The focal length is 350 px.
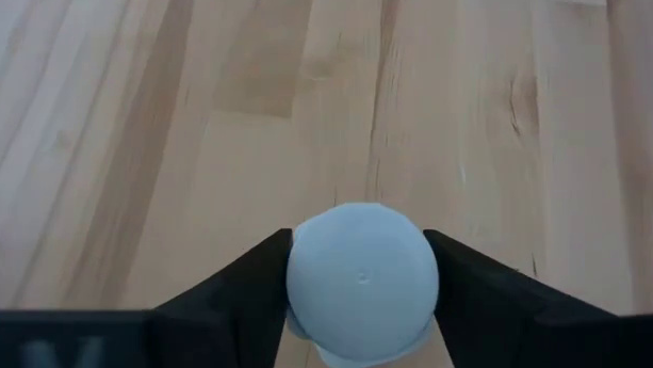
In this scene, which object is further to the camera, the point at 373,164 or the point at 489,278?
the point at 373,164

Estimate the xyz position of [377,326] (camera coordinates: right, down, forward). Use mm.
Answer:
(13, 36, 85)

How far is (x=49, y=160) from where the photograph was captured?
190 millimetres

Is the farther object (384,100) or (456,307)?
(384,100)

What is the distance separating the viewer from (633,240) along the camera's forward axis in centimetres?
16.8

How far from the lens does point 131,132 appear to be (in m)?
0.194

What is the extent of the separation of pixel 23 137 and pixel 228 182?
0.123 metres

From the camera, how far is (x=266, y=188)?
0.182m

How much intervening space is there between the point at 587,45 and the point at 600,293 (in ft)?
0.479

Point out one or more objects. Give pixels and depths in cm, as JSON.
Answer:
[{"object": "white bottle", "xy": [361, 278], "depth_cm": 8.5}]

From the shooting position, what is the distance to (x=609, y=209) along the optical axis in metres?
0.173

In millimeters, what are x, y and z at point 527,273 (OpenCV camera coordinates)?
(98, 43, 164)

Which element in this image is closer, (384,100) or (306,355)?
(306,355)

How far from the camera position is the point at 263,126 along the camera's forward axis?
194 millimetres

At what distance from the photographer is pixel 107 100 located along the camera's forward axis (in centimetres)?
20.2

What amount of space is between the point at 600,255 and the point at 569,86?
3.80 inches

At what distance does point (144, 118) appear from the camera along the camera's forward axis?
0.197 metres

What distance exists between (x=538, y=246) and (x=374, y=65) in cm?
13.2
